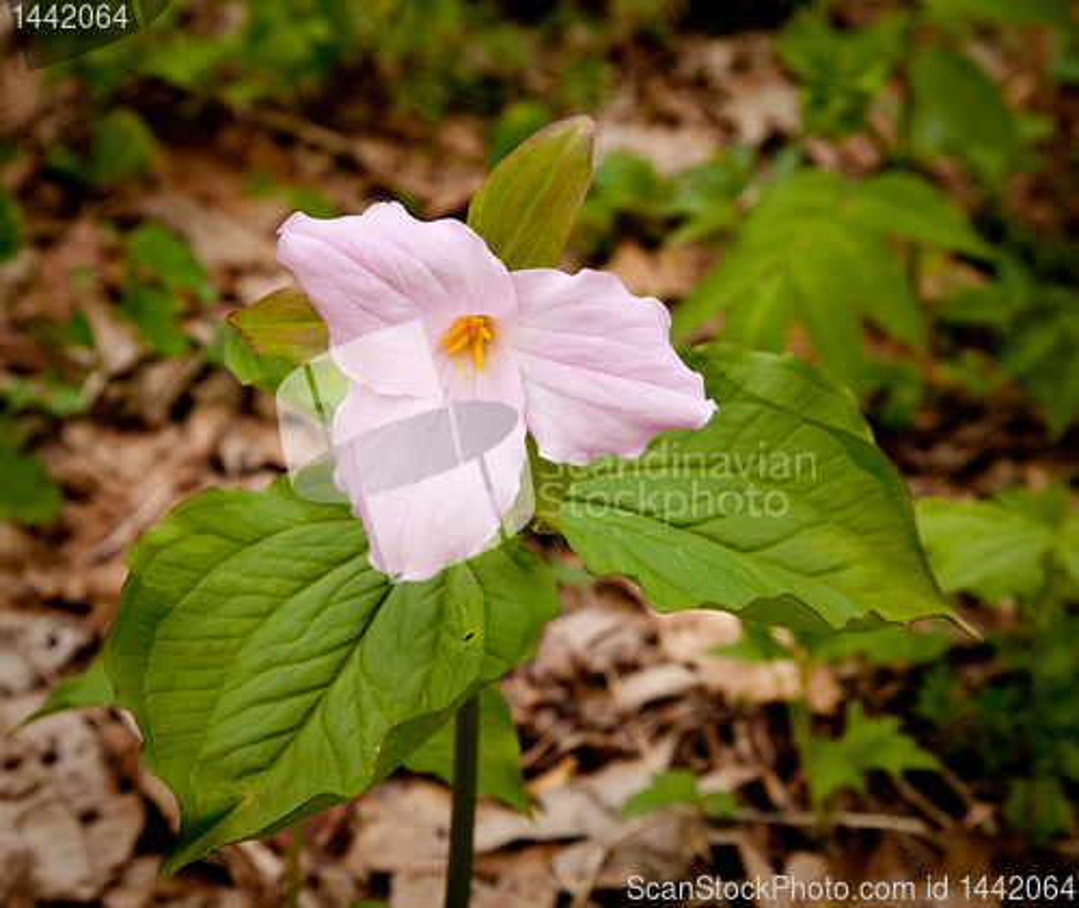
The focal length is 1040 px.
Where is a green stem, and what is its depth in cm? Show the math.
Position in the image: (547, 486)
Edges: (531, 436), (553, 529)
Apparent span = √((553 - 531)² + (529 - 436)²) = 96 px
True span ≈ 2.0 cm
Depth = focal length · true span / apparent span = 1040 · 2.0 / 96 = 21.7 cm
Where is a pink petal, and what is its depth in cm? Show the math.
Position in the image: (393, 281)
Edges: (279, 259), (514, 305)
Apparent span = √((514 - 279)² + (305 - 259)²) = 239 px
True span ≈ 4.4 cm
Depth = focal length · true span / apparent span = 1040 · 4.4 / 239 = 19.1 cm
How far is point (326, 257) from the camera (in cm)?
18.5
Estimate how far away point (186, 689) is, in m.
0.201
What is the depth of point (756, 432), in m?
0.234
